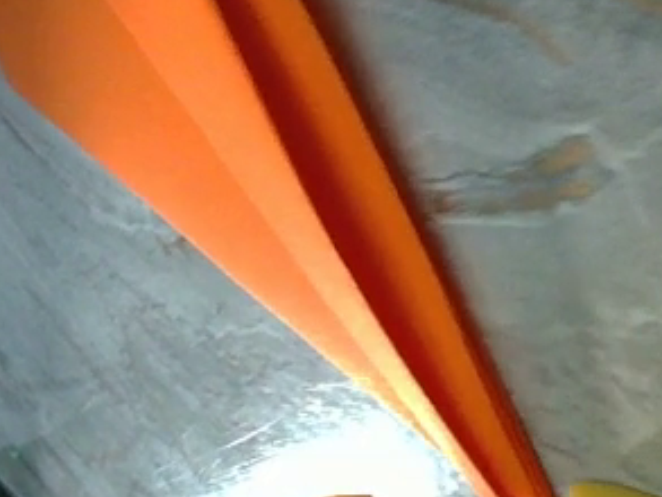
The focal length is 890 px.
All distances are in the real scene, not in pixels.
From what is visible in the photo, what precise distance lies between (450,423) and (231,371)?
0.061m

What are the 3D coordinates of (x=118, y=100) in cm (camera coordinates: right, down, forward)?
(-3.2, -2.3, 14.0)

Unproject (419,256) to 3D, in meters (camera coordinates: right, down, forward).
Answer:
(0.010, 0.001, 0.095)

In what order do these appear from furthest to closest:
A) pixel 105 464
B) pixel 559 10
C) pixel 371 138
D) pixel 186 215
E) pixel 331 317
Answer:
pixel 105 464 → pixel 186 215 → pixel 331 317 → pixel 371 138 → pixel 559 10

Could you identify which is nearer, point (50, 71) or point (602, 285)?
point (602, 285)

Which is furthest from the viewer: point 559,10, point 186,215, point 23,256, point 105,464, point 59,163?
point 105,464

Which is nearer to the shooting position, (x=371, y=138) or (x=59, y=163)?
(x=371, y=138)

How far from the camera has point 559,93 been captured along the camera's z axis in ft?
0.236

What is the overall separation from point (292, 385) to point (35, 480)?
0.239m

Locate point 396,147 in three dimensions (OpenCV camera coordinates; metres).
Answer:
(0.007, -0.011, 0.093)

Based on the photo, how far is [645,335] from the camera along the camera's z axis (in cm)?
7.6

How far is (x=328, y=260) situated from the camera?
10.7cm

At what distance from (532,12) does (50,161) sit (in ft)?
0.431

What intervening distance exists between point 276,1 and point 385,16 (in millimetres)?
15

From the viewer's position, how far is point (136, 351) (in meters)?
0.189

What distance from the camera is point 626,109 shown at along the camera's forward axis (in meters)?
0.067

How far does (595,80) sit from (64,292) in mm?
167

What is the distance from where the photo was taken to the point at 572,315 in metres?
0.082

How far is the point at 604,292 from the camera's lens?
0.254 ft

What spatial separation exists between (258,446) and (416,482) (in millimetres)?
46

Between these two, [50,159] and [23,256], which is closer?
[50,159]

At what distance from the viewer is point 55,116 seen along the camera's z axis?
166 mm

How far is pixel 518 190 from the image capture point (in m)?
0.081
